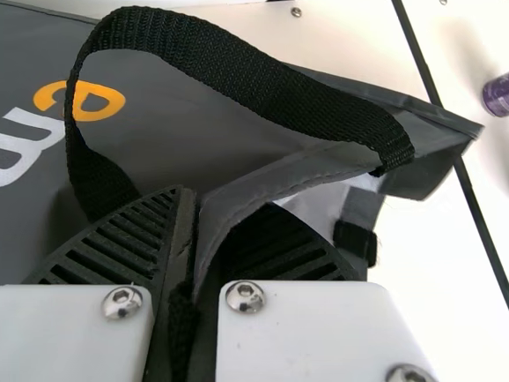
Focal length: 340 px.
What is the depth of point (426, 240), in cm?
41.5
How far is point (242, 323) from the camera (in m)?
0.065
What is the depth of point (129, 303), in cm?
6.9
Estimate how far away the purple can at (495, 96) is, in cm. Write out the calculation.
Actual size ~ 5.0 cm
Edge pixels: (495, 78), (495, 115)
Size in pixels = 115 - 78 = 37 px
Depth = focal length * actual size / size in pixels = 340 * 5.0 / 37 = 45.9 cm
